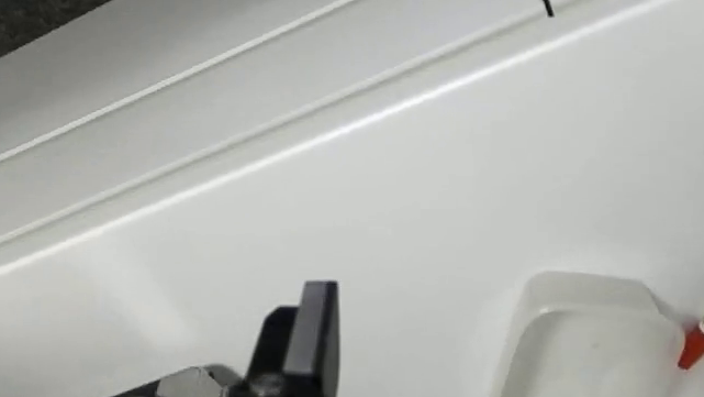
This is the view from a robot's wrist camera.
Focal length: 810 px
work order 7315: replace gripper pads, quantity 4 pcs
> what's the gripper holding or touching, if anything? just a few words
nothing that can be seen
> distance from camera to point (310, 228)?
About 51.7 centimeters.
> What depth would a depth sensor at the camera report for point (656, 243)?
About 51.2 centimeters.
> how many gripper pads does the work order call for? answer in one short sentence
it calls for 4 pcs.
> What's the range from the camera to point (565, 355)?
About 57.5 centimeters.
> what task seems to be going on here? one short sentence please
the gripper seems to be moving over a white surface near a pale tray, but the exact task isn't clear.
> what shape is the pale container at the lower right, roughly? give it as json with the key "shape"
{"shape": "rounded rectangle"}
